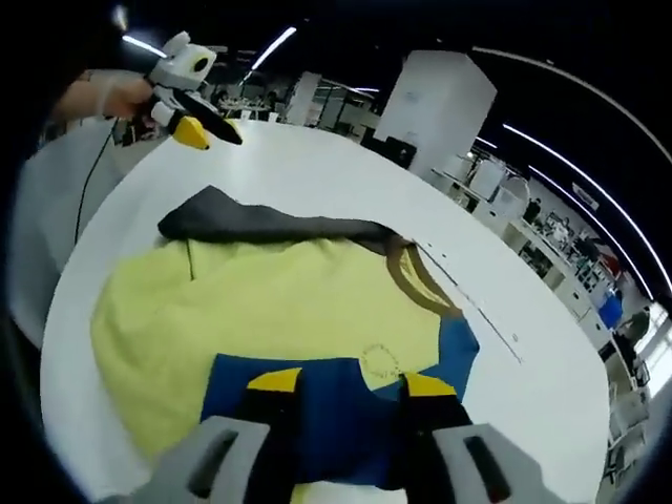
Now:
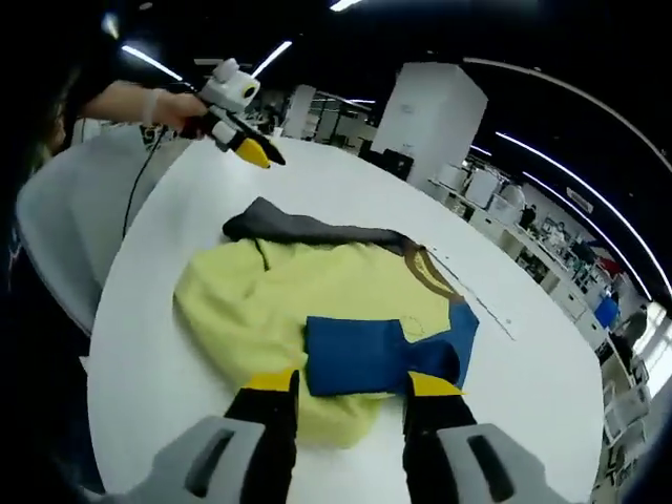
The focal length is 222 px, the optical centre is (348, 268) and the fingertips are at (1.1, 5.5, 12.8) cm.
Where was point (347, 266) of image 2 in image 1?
[301, 272]
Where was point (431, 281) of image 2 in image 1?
[418, 291]
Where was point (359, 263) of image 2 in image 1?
[321, 267]
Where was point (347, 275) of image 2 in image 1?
[299, 286]
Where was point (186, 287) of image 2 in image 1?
[98, 311]
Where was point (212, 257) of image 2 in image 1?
[131, 268]
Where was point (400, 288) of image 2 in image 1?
[374, 302]
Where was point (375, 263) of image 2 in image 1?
[344, 266]
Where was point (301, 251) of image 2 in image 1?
[243, 254]
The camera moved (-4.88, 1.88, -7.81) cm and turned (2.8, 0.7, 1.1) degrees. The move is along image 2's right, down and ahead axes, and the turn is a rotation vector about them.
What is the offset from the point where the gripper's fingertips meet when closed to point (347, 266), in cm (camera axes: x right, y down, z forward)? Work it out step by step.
Match in image 1: (301, 272)
Lens distortion: small
With the camera's turn undone = (301, 272) rotated by (-2.8, -0.7, -1.1) degrees = (298, 284)
Parallax in x = 298 - 347 = -49 px
Pixels from centre = 298 - 348 = -50 px
Depth = (focal length * move right - pixels from centre * move ahead) / parallax = (222 * (-4.88) - (-50) * (-7.81)) / (-49) = (-1083.36 - 390.5) / (-49) = -1473.86 / (-49) = 30.1 cm
Right of the camera = (x - centre x) * depth / focal length = (347 - 348) * 30.1 / 222 = -0.1 cm
Down from the camera = (y - centre y) * depth / focal length = (266 - 268) * 30.1 / 222 = -0.3 cm
From the fingertips = (right, down, depth) - fingertips = (-0.1, -0.3, 30.1) - (1.1, 5.5, 12.8) = (-1.2, -5.8, 17.3) cm
Between the fingers? no
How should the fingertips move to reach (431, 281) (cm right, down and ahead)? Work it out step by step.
Match in image 1: (418, 291)
Lens distortion: small
With the camera's turn undone = (418, 291) rotated by (-2.8, -0.7, -1.1) degrees = (416, 301)
Parallax in y = 301 - 281 = 20 px
Pixels from centre = 301 - 268 = 33 px
Depth = (focal length * move down - pixels from centre * move ahead) / parallax = (222 * 1.88 - 33 * (-7.81)) / 20 = (417.36 - (-257.73)) / 20 = 675.09 / 20 = 33.8 cm
Right of the camera: about 13.2 cm
Down from the camera: about 2.1 cm
From the fingertips = (right, down, depth) - fingertips = (13.2, 2.1, 33.8) - (1.1, 5.5, 12.8) = (12.1, -3.4, 21.0) cm
Between the fingers? no
